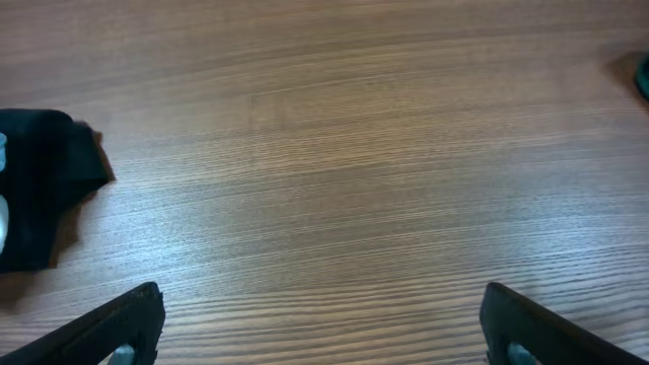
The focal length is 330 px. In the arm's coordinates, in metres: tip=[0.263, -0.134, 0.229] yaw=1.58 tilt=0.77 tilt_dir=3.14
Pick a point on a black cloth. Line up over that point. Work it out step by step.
Black cloth: at (55, 171)
Going straight down, the gripper lands at: (321, 292)
Offset right in the image ≈ -0.267 m
Offset up in the image ≈ 0.112 m
Image right, in the arm's axes = (cos(yaw), sin(yaw)) = (cos(1.58), sin(1.58)) = (-0.009, 1.000)
Image up, in the arm's axes = (-sin(yaw), cos(yaw)) = (-1.000, -0.009)
Move = offset right × image right + offset up × image up = -0.267 × (-0.009, 1.000) + 0.112 × (-1.000, -0.009) = (-0.110, -0.268) m
New position = tip + move = (0.263, -0.134) + (-0.110, -0.268) = (0.153, -0.402) m
Length of the move = √((-0.110)² + (-0.268)²) = 0.290 m
Lined up before the move (within 0.02 m)? 0.290 ≥ 0.02, so no
